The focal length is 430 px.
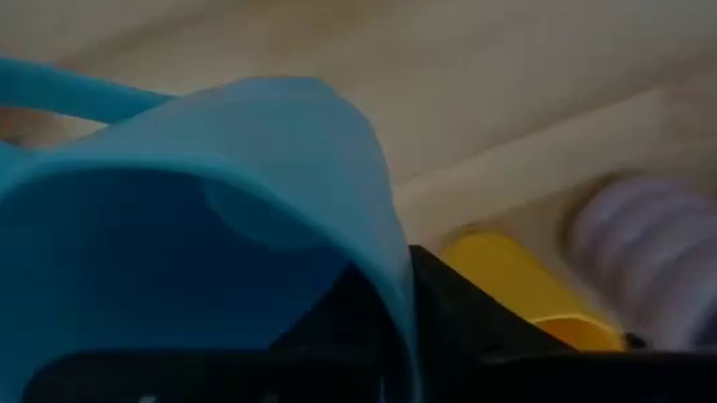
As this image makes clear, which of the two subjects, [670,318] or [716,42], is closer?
[670,318]

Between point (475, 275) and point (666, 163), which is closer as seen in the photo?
point (475, 275)

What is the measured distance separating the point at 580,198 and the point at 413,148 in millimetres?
123

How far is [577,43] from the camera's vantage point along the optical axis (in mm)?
245

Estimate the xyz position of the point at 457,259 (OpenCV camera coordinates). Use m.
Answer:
(0.062, 0.037, 0.274)

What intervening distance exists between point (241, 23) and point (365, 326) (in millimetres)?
202

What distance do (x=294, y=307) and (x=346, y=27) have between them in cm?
15.9

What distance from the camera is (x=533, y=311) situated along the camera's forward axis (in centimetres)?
21.4

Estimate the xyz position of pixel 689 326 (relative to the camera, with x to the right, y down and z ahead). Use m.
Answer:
(0.156, 0.059, 0.203)

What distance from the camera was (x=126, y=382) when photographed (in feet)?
0.113

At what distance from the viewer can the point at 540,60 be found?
24.7 centimetres

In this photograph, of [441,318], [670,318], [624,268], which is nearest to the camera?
[441,318]

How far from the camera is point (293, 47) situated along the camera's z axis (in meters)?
0.230

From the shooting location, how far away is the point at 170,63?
227 millimetres

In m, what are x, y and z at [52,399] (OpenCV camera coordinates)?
(-0.025, 0.016, 0.035)

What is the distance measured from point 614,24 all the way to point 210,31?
224mm

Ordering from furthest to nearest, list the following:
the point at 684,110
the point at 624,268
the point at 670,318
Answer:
the point at 684,110 > the point at 624,268 > the point at 670,318

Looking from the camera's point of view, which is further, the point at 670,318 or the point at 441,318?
the point at 670,318

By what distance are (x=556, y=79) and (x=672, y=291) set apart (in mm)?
129

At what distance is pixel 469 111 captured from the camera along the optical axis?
0.256 m

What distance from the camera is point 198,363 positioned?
1.38 inches

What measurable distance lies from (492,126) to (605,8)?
0.088m

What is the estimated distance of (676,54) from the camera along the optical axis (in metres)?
0.254
